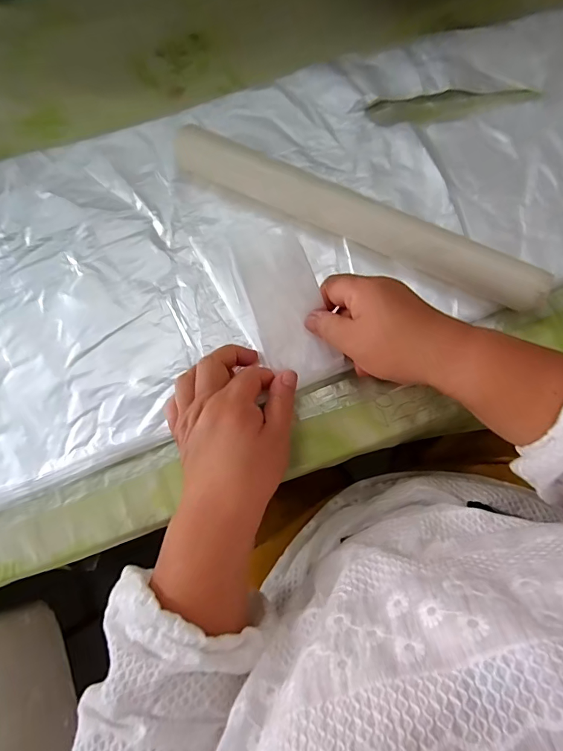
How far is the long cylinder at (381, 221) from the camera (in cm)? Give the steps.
Edges: (174, 145), (546, 299)
Real span ≈ 37.2 cm
Span in the image = sqrt((546 - 174)^2 + (299 - 145)^2) = 403 px
Focal length ≈ 430 px
Depth = focal length * real span / span in the image = 430 * 37.2 / 403 = 39.7 cm
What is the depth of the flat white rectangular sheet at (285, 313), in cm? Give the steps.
Edges: (254, 228), (313, 386)
Real span ≈ 13.8 cm
Span in the image = sqrt((313 - 254)^2 + (386 - 228)^2) = 169 px
Depth = focal length * real span / span in the image = 430 * 13.8 / 169 = 35.1 cm
